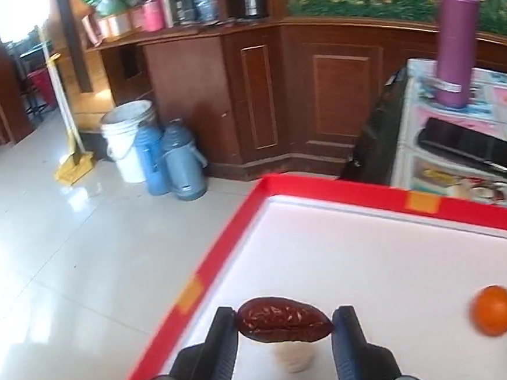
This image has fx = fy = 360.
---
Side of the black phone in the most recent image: right.
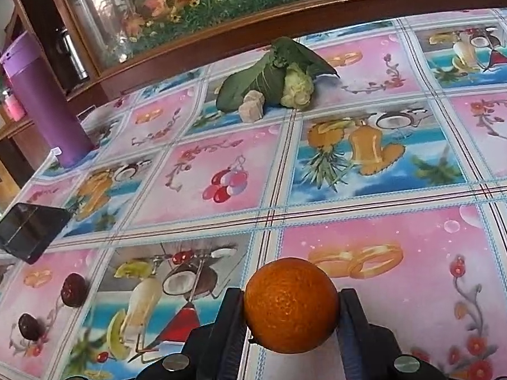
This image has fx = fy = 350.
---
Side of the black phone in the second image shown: left.
